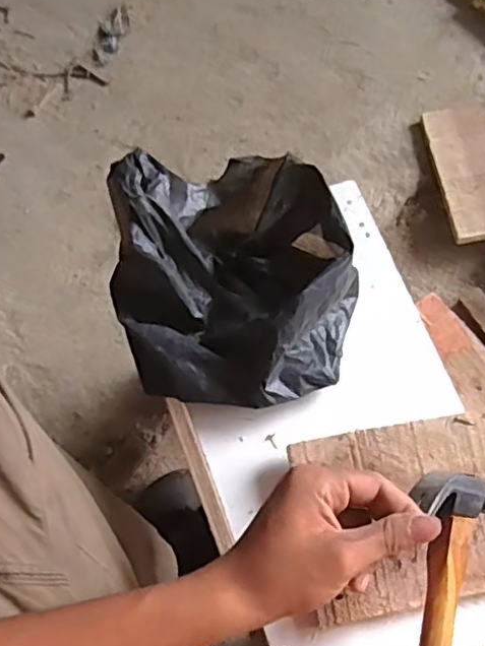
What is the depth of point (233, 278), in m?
0.463
